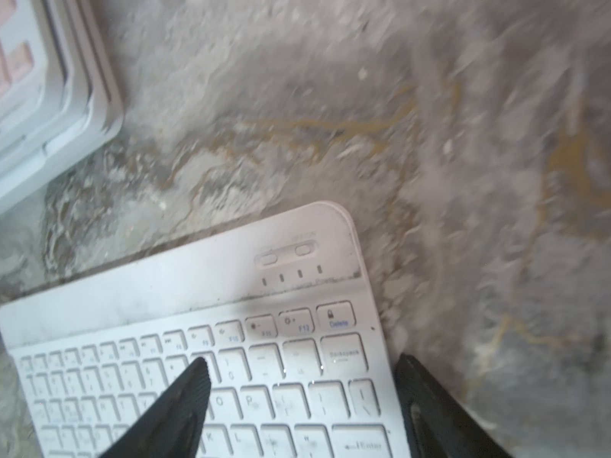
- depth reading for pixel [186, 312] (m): 0.13
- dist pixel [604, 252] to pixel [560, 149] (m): 0.03
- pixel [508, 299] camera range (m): 0.08
